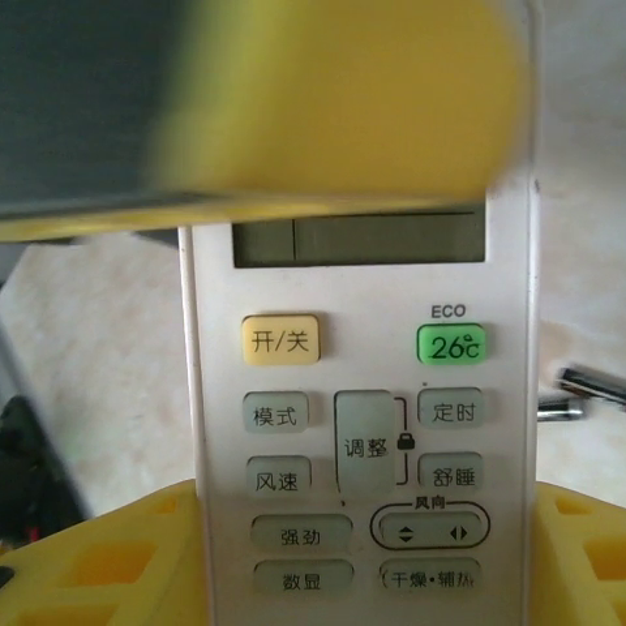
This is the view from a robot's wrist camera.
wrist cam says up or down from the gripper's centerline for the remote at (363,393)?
Should be up.

